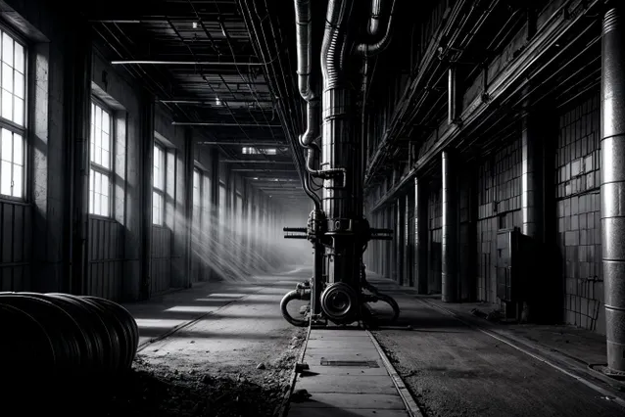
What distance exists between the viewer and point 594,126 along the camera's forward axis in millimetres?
10039

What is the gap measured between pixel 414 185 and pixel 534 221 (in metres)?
10.1

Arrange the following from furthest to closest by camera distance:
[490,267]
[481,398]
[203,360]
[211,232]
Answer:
[211,232] > [490,267] > [203,360] > [481,398]

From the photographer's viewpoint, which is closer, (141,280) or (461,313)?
(461,313)

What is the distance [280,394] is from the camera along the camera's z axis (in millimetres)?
5691

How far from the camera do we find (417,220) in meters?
20.1

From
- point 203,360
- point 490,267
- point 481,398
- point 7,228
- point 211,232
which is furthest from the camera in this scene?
point 211,232

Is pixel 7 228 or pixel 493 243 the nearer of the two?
pixel 7 228

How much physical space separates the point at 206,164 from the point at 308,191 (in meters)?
15.3

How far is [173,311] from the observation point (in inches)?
533

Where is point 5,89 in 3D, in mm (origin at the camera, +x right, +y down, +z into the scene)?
(-5378, -2085, 9688)

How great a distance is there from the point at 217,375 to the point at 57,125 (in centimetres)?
680

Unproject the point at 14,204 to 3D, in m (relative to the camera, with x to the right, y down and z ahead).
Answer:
(-5.27, -0.08, 9.77)

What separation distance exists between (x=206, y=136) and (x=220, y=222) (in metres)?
5.54

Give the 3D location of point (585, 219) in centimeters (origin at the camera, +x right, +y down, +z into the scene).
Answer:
(508, 21, 1040)

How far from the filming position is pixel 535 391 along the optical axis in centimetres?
597

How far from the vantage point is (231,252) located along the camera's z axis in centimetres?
3135

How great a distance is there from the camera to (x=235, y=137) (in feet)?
85.1

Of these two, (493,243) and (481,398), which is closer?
(481,398)

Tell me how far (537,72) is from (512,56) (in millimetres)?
847

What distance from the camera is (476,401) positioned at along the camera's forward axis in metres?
5.53

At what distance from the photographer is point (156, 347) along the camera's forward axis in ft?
27.3

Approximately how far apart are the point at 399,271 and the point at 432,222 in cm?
451
